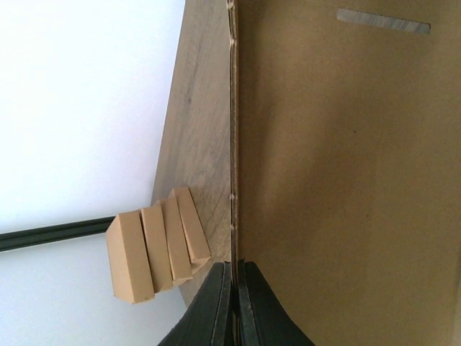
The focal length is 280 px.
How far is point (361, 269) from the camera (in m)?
0.117
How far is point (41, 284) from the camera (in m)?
0.613
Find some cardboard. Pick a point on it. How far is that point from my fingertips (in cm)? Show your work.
Where the fingertips would meet: at (235, 278), depth ≈ 9.5 cm
Cardboard: at (130, 272), depth ≈ 40.2 cm
Forward = object depth - fingertip depth = 40.2 - 9.5 = 30.7 cm
Right of the fingertips ≈ -14.8 cm
Down from the fingertips ≈ 10.4 cm
Distance = √(forward² + right² + down²) = √(30.7² + (-14.8)² + 10.4²) = 35.6 cm
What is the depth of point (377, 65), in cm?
11.6
